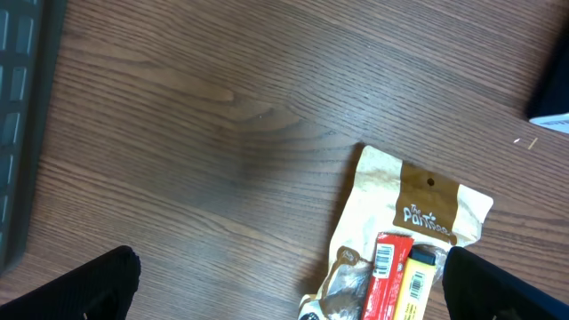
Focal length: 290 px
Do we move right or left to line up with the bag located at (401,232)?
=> I'd say right.
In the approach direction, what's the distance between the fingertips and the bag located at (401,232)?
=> About 13.4 centimeters, forward only.
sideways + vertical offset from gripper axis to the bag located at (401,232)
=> You'd move 10.5 centimeters to the right and 10.0 centimeters down.
